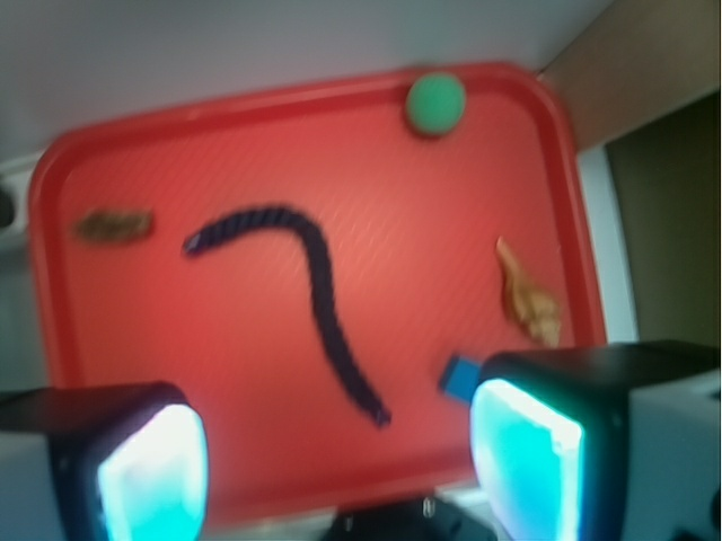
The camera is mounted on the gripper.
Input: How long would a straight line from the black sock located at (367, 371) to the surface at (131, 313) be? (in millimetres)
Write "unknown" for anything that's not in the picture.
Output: unknown
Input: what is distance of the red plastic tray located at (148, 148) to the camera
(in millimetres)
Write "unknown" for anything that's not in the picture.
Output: 267 mm
